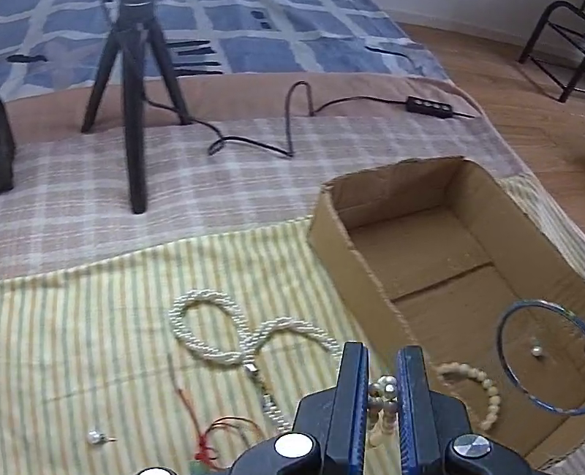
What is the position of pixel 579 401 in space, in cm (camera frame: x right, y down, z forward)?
(23.5, 14.1, 30.4)

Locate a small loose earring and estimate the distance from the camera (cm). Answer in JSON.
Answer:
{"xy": [96, 437], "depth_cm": 24.6}

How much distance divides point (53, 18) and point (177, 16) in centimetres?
22.5

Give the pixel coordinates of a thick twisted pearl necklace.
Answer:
(232,331)

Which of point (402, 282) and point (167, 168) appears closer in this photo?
point (402, 282)

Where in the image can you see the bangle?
(546,305)

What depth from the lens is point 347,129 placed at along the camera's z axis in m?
0.506

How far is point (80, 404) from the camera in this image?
260 millimetres

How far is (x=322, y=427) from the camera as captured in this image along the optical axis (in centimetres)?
8.7

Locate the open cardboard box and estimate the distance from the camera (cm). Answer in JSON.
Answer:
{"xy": [338, 250], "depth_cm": 32.4}

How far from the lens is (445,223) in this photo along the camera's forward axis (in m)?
0.416

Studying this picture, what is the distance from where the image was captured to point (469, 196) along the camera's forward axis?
16.06 inches

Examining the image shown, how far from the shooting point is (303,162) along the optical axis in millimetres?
456

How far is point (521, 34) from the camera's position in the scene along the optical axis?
6.189 feet

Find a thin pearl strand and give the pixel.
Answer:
[382, 409]

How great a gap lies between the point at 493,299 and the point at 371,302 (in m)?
0.142

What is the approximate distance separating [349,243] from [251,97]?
0.288 meters

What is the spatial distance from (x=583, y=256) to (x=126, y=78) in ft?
1.617

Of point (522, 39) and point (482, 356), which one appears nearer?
point (482, 356)

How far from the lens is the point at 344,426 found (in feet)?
0.275

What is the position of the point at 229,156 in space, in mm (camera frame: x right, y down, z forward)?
(-63, -79, 441)

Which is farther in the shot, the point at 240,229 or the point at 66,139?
the point at 66,139
